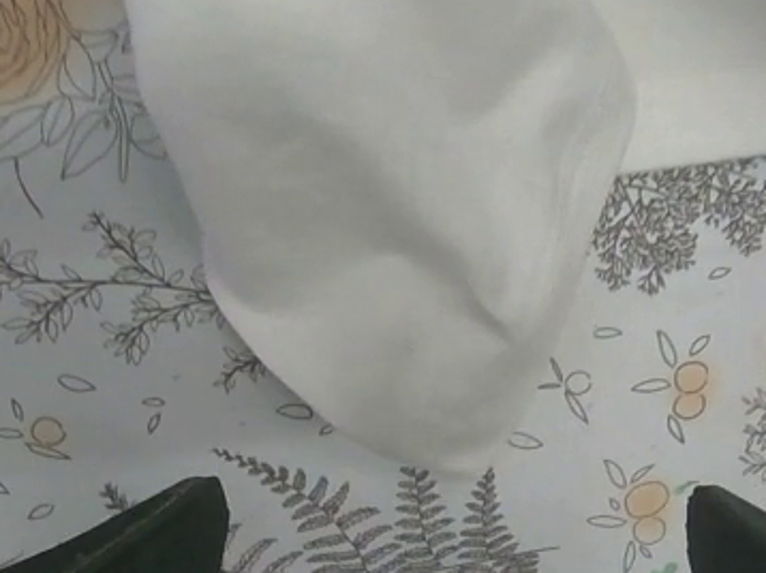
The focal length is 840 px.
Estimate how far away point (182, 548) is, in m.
0.129
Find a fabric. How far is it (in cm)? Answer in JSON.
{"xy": [388, 97], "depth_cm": 15.6}
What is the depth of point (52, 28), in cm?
17.3
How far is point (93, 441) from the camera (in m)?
0.202
